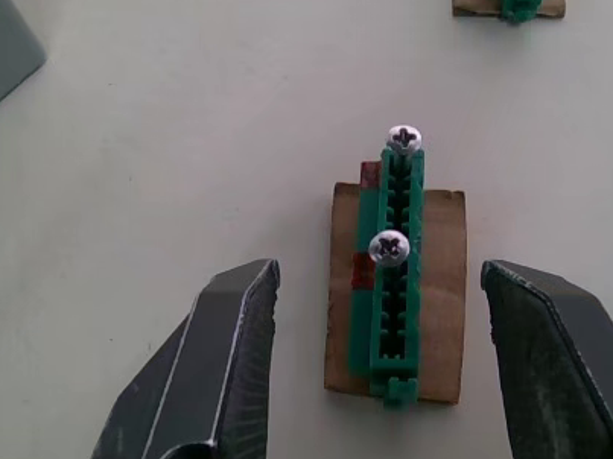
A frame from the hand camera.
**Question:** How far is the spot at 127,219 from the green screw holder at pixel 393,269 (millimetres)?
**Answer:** They're about 66 millimetres apart.

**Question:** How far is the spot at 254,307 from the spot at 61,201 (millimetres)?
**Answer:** They're about 83 millimetres apart.

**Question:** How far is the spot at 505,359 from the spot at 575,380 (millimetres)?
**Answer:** They're about 23 millimetres apart.

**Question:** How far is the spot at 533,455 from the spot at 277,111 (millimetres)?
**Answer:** They're about 101 millimetres apart.

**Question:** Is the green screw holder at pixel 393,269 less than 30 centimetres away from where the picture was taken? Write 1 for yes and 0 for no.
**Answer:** 1

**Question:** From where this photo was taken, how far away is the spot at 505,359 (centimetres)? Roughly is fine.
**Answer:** About 9 centimetres.

